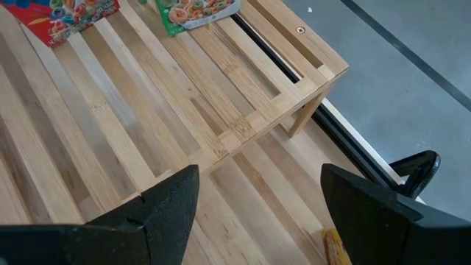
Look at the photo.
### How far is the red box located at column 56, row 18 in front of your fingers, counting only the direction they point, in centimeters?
11.8 cm.

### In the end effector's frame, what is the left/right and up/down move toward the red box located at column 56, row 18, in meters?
Left: 0.162 m, then up: 0.075 m.

